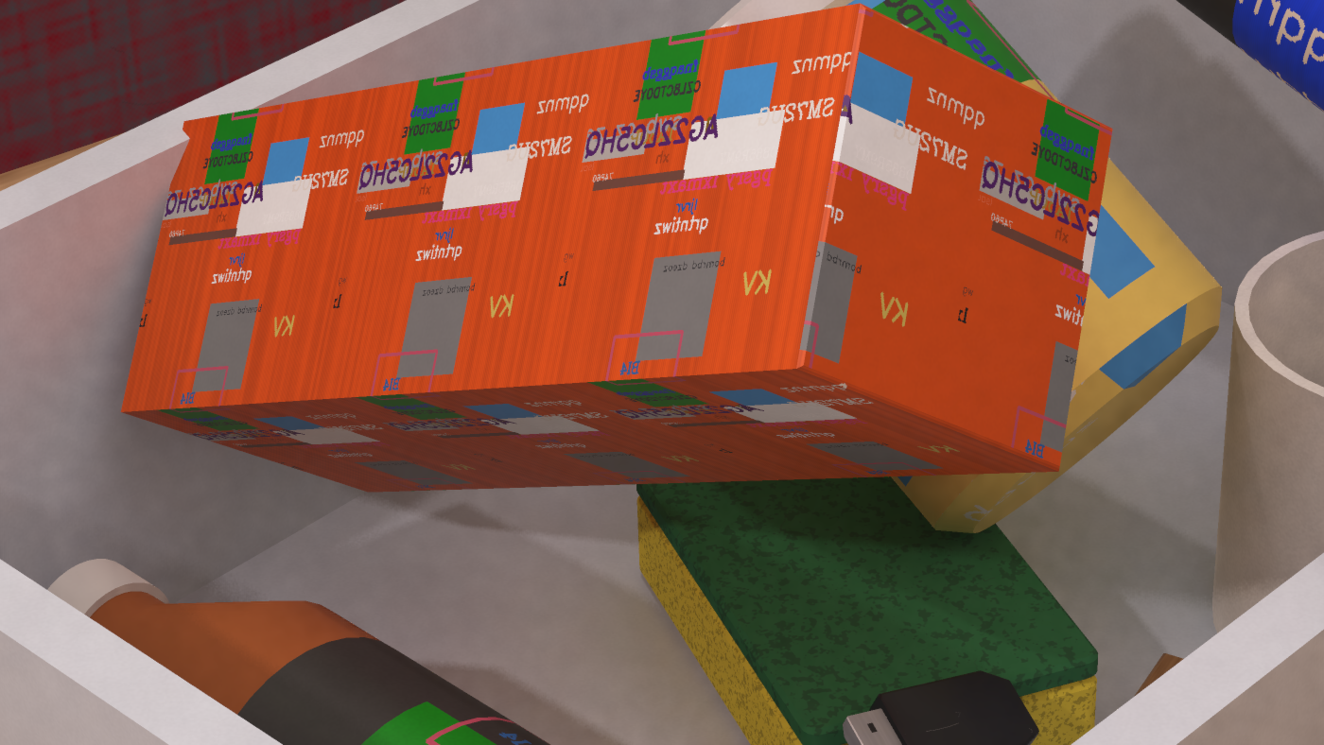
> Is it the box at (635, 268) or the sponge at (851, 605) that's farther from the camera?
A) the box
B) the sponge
B
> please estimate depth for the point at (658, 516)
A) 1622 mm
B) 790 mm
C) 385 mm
B
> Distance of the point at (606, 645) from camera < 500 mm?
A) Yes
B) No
B
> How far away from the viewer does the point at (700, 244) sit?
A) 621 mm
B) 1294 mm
A
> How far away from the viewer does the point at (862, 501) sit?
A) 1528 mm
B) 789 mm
B
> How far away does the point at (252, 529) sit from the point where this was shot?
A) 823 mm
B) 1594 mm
A
